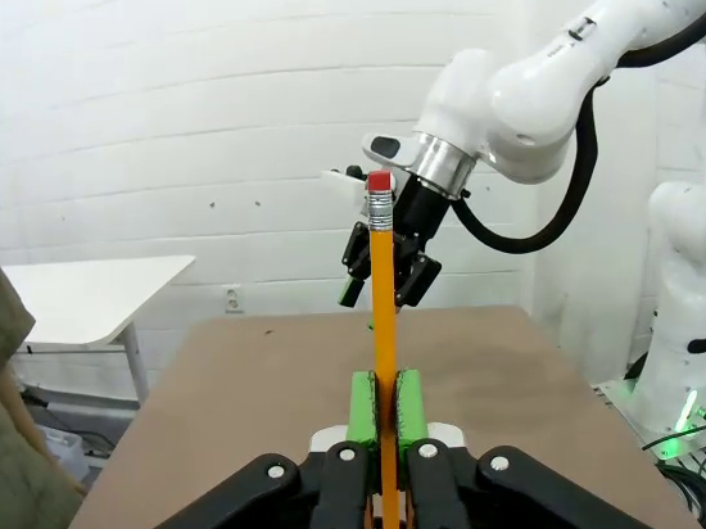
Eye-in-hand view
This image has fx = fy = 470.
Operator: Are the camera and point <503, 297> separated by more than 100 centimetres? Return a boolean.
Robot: true
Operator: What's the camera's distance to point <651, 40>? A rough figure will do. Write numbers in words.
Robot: thirty-nine centimetres
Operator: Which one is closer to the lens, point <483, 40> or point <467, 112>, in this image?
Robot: point <467, 112>
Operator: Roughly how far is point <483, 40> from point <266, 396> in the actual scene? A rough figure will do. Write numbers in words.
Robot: one hundred forty-eight centimetres
